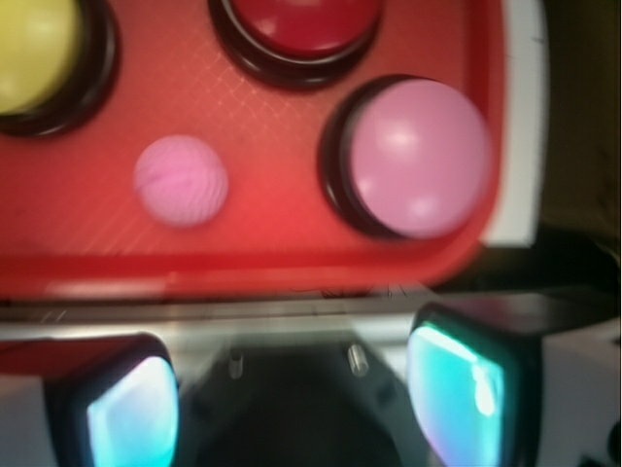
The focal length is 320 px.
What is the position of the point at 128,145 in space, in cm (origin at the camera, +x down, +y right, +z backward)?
(-4.7, -8.5, -16.0)

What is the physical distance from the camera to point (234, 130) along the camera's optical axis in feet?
0.545

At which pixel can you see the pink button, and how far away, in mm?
[419,158], 147 mm

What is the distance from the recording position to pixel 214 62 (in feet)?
0.524

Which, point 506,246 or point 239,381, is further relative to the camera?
point 506,246

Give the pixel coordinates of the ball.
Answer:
(180, 182)

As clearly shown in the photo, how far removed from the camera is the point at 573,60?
193 millimetres

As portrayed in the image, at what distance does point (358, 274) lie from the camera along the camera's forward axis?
176 mm

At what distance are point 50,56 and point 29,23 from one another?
0.64 inches

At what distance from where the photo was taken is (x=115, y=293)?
0.158m

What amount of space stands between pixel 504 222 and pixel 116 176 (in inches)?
9.06

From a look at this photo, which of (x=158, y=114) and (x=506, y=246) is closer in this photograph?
(x=158, y=114)

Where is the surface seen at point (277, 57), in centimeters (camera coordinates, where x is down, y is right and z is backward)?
(-8.3, -0.8, -14.4)

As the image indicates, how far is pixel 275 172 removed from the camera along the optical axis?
0.172 meters

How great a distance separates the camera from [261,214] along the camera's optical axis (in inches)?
6.86

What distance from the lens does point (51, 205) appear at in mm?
159

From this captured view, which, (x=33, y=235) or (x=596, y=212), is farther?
(x=596, y=212)

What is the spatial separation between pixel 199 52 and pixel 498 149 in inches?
6.72

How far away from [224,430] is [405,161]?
0.504 feet
